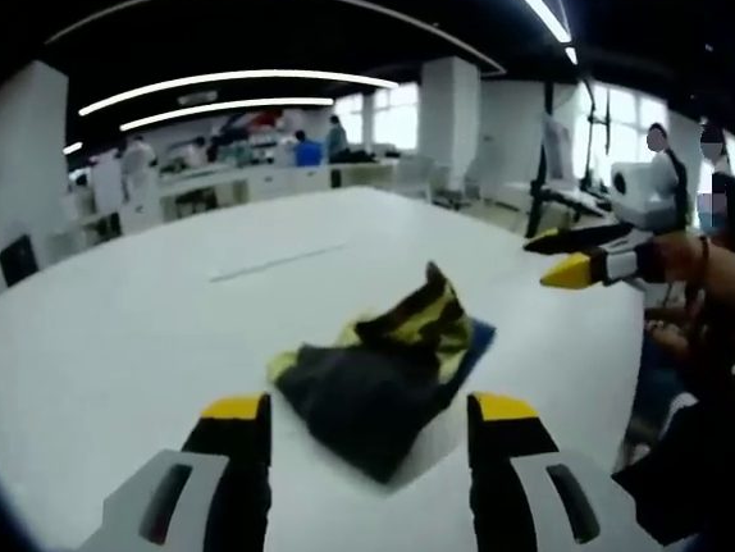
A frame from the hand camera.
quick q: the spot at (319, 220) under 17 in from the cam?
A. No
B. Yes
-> A.
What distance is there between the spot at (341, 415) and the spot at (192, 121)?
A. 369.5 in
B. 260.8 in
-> B.
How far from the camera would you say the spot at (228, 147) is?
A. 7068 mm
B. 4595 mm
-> B.
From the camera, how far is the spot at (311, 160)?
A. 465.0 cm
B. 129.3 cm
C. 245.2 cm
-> C.
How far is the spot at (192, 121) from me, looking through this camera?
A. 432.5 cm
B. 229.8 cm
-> A.
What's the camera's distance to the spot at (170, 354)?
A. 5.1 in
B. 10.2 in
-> B.
